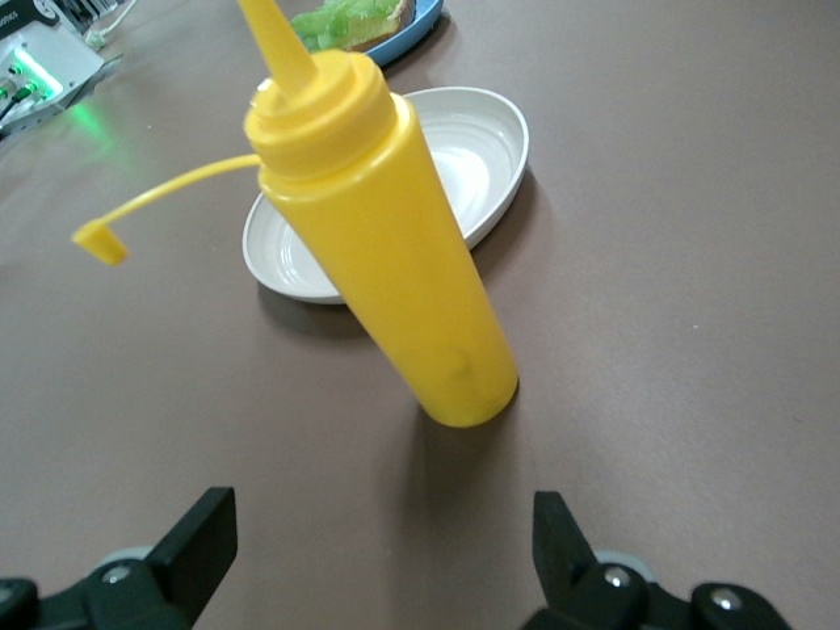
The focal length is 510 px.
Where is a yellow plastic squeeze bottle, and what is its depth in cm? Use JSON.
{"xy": [348, 173], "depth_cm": 12.4}
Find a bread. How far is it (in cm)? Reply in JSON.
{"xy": [348, 25], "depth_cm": 50.1}
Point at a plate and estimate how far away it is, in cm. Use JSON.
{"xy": [474, 127], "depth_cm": 35.2}
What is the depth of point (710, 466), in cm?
18.0
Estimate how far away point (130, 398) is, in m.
0.324
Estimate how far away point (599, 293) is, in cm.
24.3
